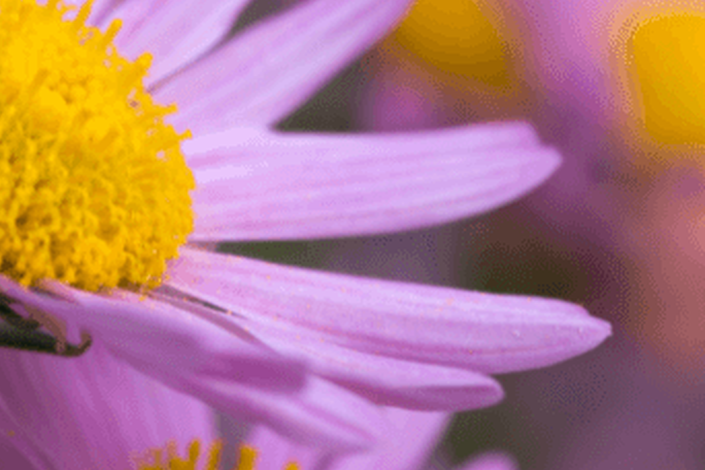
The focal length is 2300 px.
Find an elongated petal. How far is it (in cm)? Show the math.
Position in the image: (396, 314)
Edge pixels: (170, 277), (598, 343)
Span in the image = √((598 − 170)² + (343 − 277)²) = 433 px
Actual span ≈ 1.8 cm
Distance = focal length × actual span ÷ span in the image = 2300 × 1.8 ÷ 433 = 9.6 cm
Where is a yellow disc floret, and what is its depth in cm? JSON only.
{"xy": [23, 137], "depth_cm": 9.7}
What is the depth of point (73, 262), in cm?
9.5
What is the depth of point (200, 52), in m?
0.116
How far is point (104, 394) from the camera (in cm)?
10.3
